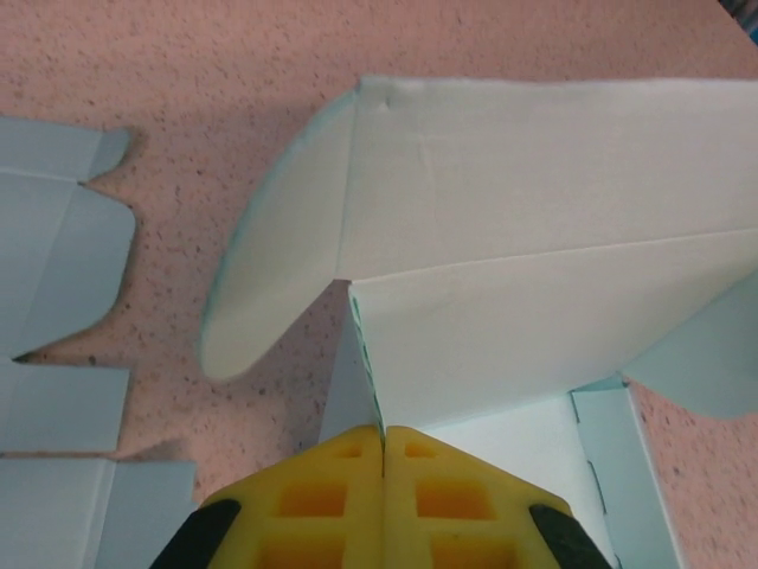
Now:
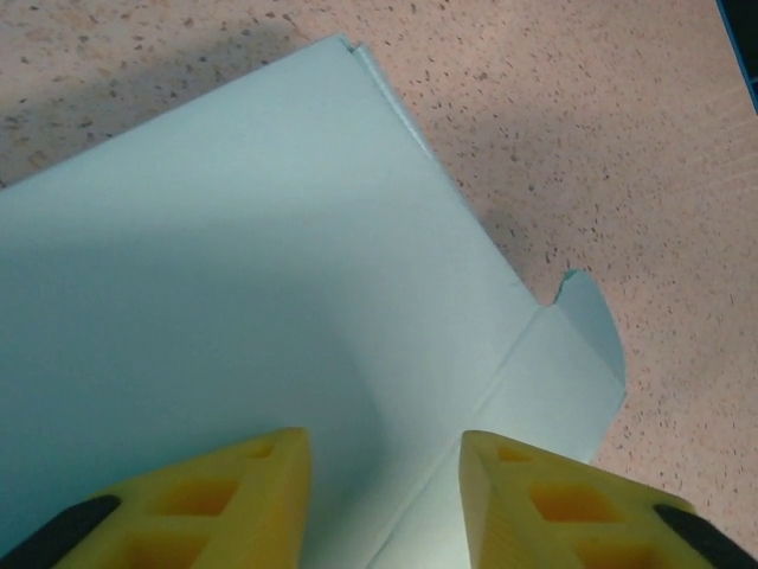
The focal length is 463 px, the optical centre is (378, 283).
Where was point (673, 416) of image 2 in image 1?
out of view
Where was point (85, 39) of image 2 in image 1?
[307, 326]
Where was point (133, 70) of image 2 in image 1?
[331, 338]
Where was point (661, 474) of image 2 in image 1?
out of view
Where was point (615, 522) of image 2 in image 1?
on the gripper
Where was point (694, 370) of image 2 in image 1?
out of view
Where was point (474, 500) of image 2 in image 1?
on the gripper
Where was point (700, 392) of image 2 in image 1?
out of view
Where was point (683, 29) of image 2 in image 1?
out of view
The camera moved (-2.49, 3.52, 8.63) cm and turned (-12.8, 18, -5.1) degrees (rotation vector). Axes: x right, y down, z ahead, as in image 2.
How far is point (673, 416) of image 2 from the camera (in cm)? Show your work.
Match in image 1: out of view, so can't triangulate
Estimated depth ≈ 25.8 cm
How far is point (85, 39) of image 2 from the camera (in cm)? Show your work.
Match in image 1: (307, 326)
Lens distortion: small
With the camera's turn undone = (307, 326) rotated by (12.8, -18, 5.1) degrees = (144, 206)
Disparity in y = 206 - 39 = 167 px
Pixels from centre = 206 - 283 = -77 px
Depth = (focal length * move down - pixels from centre * move ahead) / disparity = (463 * 3.52 - (-77) * 8.63) / 167 = (1629.76 - (-664.51)) / 167 = 2294.27 / 167 = 13.7 cm
